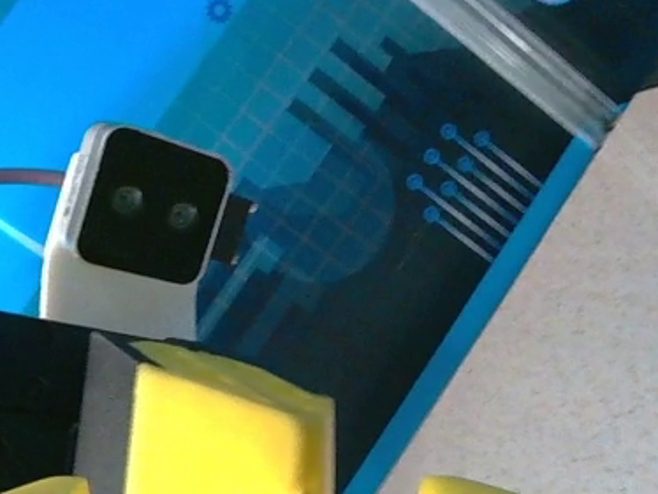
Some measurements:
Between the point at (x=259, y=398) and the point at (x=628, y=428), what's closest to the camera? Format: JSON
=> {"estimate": "point at (x=259, y=398)"}
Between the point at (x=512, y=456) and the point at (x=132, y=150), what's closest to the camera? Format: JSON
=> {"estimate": "point at (x=132, y=150)"}
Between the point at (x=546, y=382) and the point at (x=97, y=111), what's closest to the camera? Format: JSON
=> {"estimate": "point at (x=546, y=382)"}
